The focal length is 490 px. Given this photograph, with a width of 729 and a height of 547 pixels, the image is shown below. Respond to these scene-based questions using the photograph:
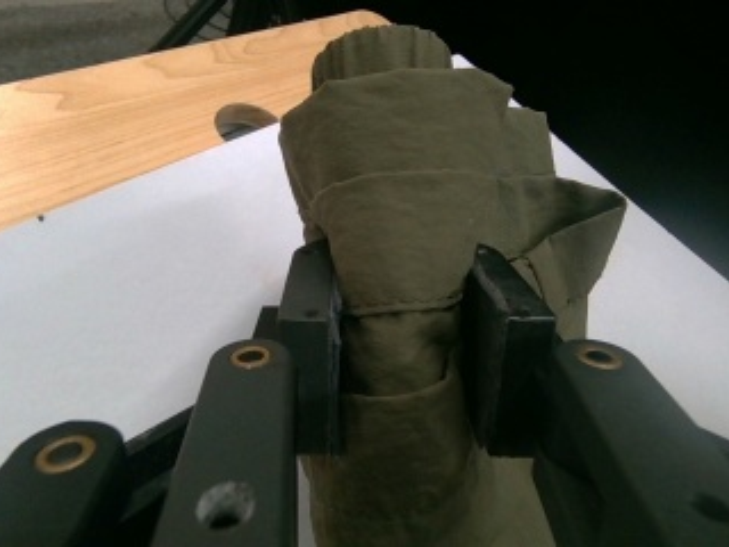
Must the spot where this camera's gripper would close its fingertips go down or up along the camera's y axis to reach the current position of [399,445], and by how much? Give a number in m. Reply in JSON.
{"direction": "down", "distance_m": 0.024}

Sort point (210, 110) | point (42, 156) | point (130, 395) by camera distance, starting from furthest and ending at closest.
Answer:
point (210, 110), point (42, 156), point (130, 395)

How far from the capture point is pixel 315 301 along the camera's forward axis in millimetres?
83

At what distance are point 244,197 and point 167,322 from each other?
3.37 inches

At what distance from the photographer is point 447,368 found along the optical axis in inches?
3.66

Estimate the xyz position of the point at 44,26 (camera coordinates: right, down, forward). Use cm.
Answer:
(-81.2, -62.8, 119.8)

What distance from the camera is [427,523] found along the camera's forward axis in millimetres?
91

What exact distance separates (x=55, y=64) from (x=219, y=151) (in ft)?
3.877

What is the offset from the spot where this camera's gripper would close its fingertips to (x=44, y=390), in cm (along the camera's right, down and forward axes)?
(-11.8, 3.5, 5.4)

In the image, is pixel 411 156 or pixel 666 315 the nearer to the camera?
pixel 411 156

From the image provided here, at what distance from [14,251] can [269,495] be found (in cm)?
19.5

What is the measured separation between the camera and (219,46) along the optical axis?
14.10 inches

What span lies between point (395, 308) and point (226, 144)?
21.9cm

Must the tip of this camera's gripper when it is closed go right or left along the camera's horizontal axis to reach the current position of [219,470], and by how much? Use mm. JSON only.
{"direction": "left", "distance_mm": 20}

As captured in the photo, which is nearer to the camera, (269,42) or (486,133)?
(486,133)

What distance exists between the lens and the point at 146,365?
18.8 centimetres

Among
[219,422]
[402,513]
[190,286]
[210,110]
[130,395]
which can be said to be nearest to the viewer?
[219,422]

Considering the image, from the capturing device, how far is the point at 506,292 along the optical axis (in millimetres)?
85

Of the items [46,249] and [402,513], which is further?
[46,249]

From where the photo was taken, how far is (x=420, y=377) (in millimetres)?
89

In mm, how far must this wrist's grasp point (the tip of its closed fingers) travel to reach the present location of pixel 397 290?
24

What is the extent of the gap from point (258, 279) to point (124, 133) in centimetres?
12.6

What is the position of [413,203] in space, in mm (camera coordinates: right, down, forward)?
(9, -13, 90)

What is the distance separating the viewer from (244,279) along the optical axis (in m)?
0.230

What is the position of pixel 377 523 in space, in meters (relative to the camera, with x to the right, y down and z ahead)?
(0.002, 0.046, 0.091)

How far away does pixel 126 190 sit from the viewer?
229mm

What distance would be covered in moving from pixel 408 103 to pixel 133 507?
0.256ft
